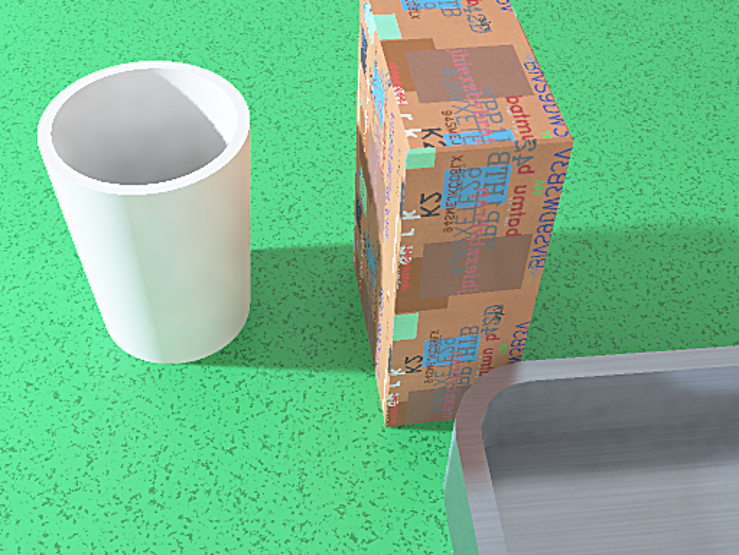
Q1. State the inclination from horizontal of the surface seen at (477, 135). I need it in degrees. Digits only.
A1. 0

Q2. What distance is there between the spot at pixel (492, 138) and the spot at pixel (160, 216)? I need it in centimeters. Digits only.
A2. 8.8

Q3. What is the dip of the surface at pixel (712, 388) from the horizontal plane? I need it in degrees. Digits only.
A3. 90

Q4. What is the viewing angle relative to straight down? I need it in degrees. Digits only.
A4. 42

